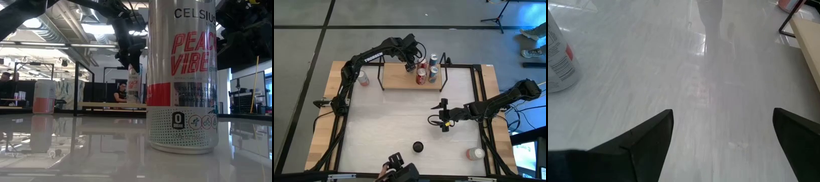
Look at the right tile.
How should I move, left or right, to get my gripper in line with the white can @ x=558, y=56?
left
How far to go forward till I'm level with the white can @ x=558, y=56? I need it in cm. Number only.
6.9
